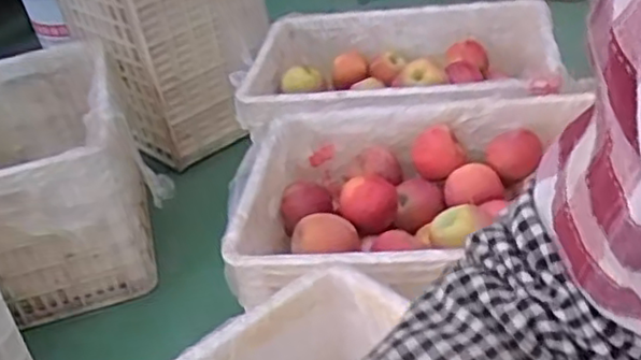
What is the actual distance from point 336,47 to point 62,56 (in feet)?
1.698

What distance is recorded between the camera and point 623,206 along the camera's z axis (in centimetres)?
24.6

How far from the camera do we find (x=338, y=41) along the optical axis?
4.607ft

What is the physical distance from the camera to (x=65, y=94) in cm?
146.3

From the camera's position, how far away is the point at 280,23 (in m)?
1.358

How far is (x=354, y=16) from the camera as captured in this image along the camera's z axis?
1.371 metres

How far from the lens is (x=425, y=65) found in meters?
1.224

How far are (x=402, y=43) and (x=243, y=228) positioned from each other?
0.641 m

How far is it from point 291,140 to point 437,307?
0.707 m

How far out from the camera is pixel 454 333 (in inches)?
12.54

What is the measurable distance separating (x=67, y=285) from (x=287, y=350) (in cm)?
57.9

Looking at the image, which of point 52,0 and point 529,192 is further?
point 52,0

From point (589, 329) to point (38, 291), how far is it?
3.433 ft

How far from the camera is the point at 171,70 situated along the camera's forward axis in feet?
4.706

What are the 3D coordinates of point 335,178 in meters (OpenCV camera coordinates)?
(0.022, -0.001, 1.092)

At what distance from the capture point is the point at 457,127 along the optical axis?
3.347 feet

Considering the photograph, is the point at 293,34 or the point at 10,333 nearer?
the point at 10,333

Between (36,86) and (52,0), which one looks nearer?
(36,86)

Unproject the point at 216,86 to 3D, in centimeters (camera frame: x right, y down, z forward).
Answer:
(-21.3, -19.2, 152.5)

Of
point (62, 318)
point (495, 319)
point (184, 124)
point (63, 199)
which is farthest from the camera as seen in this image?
point (184, 124)

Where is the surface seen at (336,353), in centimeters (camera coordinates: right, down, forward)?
(1.7, 18.6, 78.0)

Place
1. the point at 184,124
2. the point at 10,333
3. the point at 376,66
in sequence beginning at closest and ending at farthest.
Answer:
the point at 10,333 → the point at 376,66 → the point at 184,124

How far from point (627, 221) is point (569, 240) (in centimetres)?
5.7
